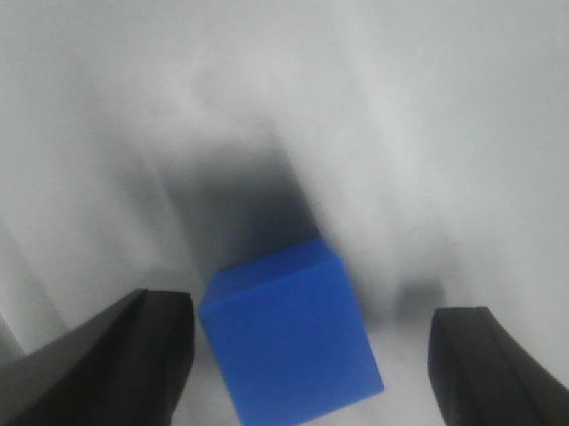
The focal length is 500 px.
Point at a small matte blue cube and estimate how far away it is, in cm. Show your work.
Location: (279, 315)
Edges: (220, 363), (358, 309)
Apparent span = √((358 − 220)² + (363 − 309)²) = 148 px
Actual span ≈ 3.5 cm
Distance = focal length × actual span / apparent span = 500 × 3.5 / 148 = 11.8 cm
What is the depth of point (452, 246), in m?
0.159
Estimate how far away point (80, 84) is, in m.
0.135
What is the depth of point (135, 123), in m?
0.138
